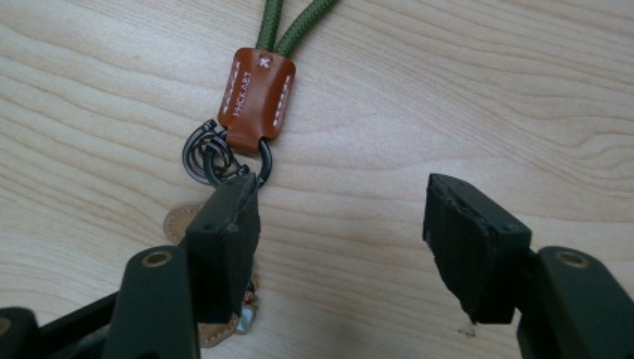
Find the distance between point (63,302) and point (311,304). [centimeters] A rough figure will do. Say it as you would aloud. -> Ten centimetres
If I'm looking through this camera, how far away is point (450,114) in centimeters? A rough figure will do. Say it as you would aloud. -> Fourteen centimetres
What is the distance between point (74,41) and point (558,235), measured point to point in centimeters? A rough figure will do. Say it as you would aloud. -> Twenty-two centimetres
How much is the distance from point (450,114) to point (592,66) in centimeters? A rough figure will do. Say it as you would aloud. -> Seven centimetres
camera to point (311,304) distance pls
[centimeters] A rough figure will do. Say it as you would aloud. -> Fourteen centimetres
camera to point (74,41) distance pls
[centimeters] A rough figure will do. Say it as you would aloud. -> Fourteen centimetres
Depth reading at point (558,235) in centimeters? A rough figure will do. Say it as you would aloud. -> Fourteen centimetres
